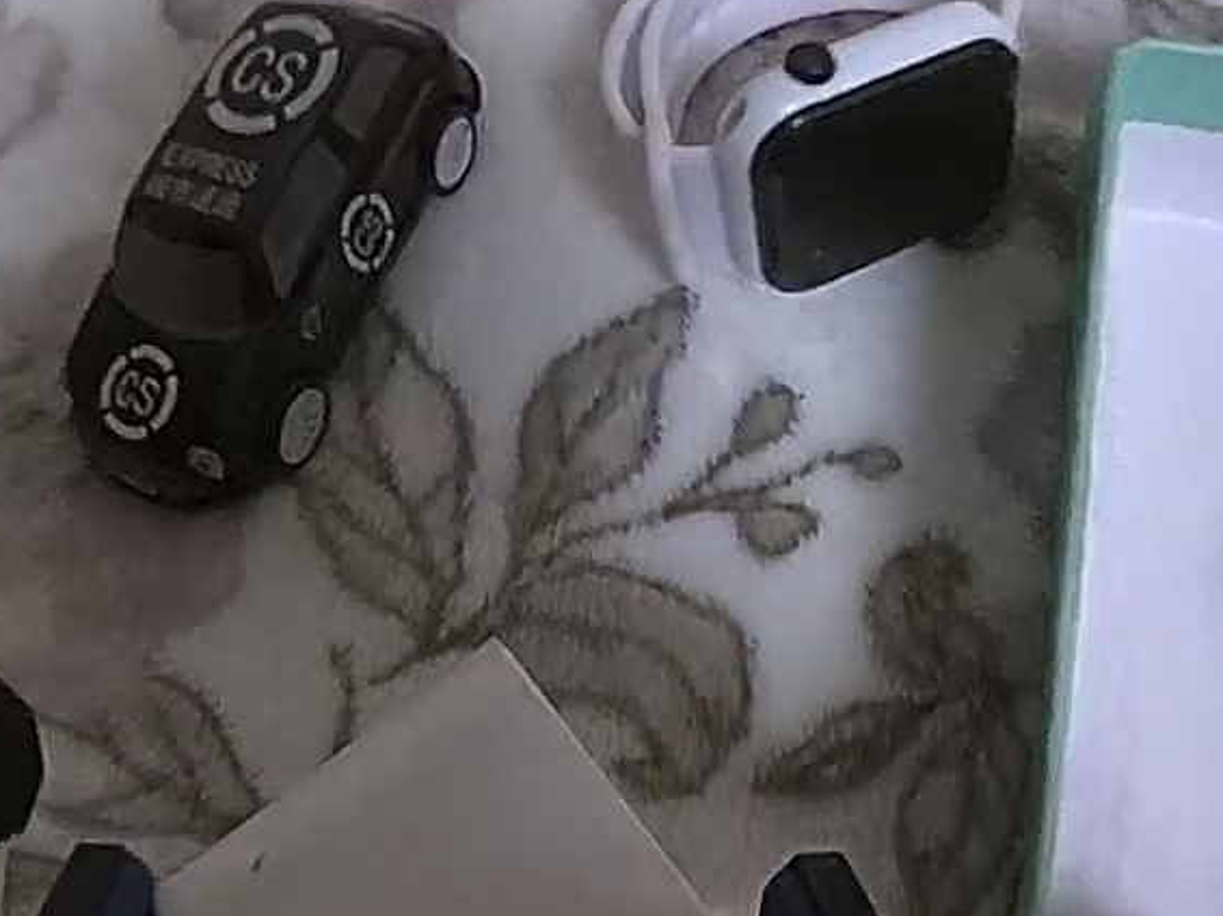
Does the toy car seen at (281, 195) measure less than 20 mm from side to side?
No
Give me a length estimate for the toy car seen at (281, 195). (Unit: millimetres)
69
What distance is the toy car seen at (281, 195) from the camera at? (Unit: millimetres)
155
